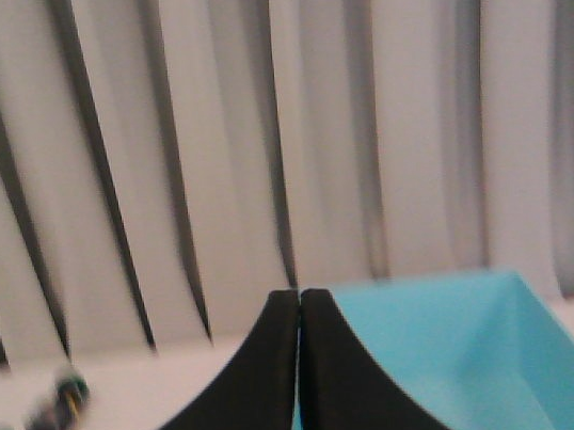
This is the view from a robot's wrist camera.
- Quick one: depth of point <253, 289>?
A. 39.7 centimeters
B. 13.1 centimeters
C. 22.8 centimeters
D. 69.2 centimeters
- D
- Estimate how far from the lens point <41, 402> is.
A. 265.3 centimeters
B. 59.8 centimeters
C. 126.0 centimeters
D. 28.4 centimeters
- B
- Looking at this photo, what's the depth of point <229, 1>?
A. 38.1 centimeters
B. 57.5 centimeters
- B
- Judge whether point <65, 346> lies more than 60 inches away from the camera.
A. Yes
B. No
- B
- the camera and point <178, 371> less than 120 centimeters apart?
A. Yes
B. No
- A
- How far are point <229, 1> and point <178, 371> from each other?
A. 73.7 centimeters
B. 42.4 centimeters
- B
